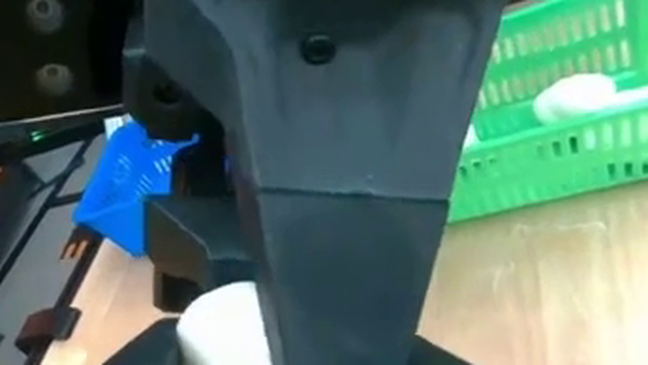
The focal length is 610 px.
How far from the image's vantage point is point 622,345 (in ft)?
0.874

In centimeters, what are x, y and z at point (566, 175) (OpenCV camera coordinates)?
(11.6, -0.2, 32.0)

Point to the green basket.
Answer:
[577, 68]

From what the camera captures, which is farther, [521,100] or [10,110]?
[521,100]

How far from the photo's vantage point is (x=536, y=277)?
12.08 inches

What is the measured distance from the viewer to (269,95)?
91mm

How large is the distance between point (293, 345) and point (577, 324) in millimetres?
233

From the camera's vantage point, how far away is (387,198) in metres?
0.091

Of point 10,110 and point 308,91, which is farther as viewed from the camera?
point 10,110

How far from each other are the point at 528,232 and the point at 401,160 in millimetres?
255

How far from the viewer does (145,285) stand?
41.9 centimetres

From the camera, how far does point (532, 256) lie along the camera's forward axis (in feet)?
1.041

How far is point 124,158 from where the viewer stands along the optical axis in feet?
1.606

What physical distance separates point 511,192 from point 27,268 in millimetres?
2246

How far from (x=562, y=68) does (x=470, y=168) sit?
116 millimetres

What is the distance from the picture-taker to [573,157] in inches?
12.17

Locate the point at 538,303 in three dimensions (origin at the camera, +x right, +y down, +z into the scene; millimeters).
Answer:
(97, 57, 296)

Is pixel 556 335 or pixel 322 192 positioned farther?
pixel 556 335
